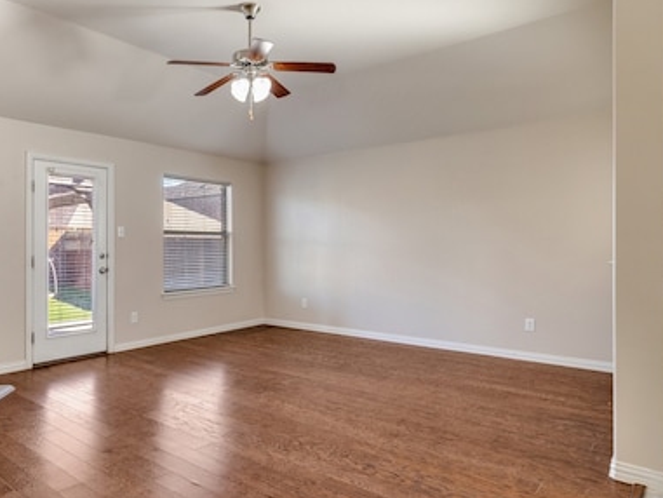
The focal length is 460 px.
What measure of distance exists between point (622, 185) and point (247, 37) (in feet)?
9.48

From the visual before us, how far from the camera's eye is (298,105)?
5.58m

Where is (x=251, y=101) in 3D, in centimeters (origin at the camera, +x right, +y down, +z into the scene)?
(-61, -109, 338)

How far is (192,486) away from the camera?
2.20m

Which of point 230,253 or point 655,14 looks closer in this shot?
point 655,14

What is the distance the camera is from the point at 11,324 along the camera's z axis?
12.8 feet

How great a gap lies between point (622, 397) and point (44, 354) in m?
4.52

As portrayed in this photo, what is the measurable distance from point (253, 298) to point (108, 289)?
2.42 m

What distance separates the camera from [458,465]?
2.65 metres

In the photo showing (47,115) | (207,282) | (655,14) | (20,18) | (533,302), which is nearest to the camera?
(655,14)

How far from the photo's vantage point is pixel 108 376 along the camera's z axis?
3927 mm

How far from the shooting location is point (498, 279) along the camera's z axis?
17.3 ft

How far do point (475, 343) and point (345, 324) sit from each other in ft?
5.37

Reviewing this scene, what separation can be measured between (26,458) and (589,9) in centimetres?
486

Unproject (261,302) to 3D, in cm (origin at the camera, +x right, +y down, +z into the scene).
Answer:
(-109, 81, 692)

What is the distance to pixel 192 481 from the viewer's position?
88.5 inches

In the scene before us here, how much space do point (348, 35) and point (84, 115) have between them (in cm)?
265

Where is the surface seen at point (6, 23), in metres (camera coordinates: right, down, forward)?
(-2.49, -1.73, 3.20)

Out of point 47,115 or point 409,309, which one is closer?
point 47,115

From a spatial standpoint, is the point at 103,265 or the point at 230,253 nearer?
the point at 103,265

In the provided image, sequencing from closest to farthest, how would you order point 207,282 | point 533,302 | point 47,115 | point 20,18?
point 20,18, point 47,115, point 533,302, point 207,282

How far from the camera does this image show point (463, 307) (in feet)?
17.9

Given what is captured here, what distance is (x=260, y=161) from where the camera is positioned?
679 cm
